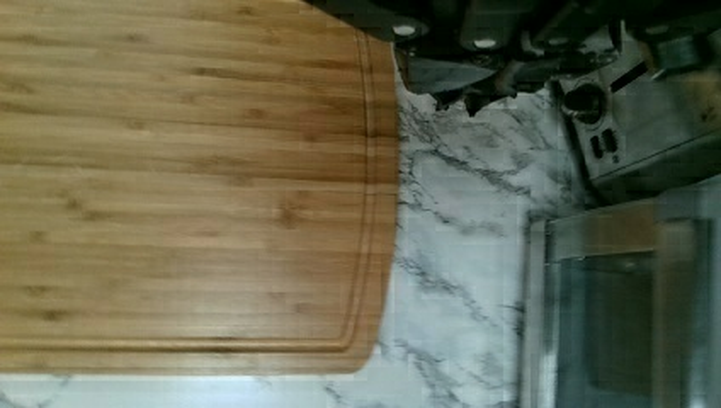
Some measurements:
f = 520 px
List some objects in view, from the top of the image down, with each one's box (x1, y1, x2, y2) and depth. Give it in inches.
- wooden cutting board: [0, 0, 398, 374]; 14.3 in
- gray metal appliance: [561, 39, 721, 202]; 13.4 in
- gray metal appliance: [522, 175, 721, 408]; 14.0 in

